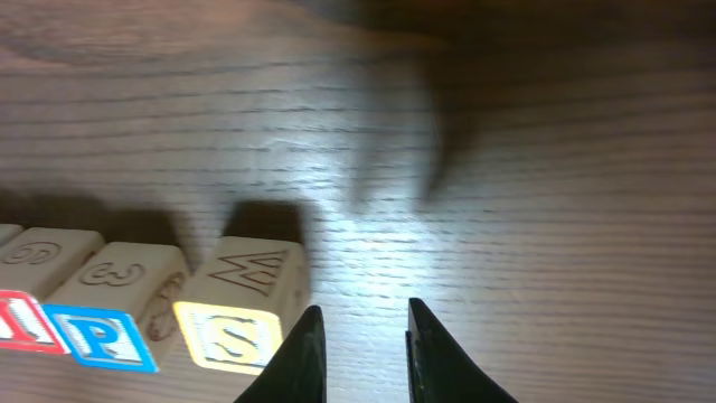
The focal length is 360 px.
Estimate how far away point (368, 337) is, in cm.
14.2
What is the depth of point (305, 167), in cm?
10.6
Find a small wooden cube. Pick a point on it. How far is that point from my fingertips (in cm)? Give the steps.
Where the fingertips would meet: at (353, 333), depth ≈ 9.5 cm
Small wooden cube: at (110, 314), depth ≈ 10.6 cm
Forward = object depth - fingertip depth = 10.6 - 9.5 = 1.1 cm
Right of the fingertips ≈ -7.2 cm
Down from the fingertips ≈ -0.1 cm
Distance = sqrt(forward^2 + right^2 + down^2) = sqrt(1.1^2 + (-7.2)^2 + (-0.1)^2) = 7.3 cm
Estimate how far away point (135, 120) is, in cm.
10.5
